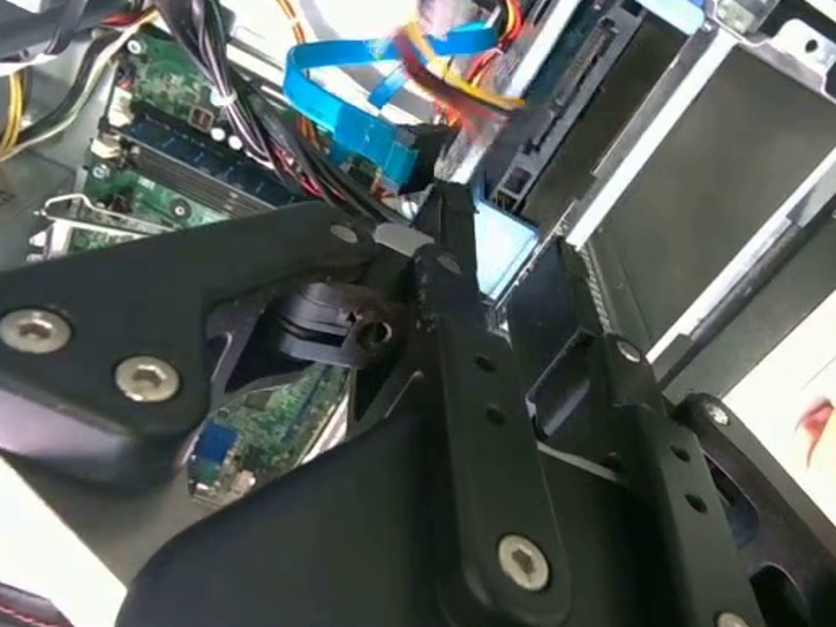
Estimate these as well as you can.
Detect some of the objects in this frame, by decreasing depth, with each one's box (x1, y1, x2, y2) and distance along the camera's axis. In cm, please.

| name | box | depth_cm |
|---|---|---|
| green motherboard | [65, 34, 348, 505] | 43.5 |
| black RAM module | [115, 104, 306, 217] | 30.4 |

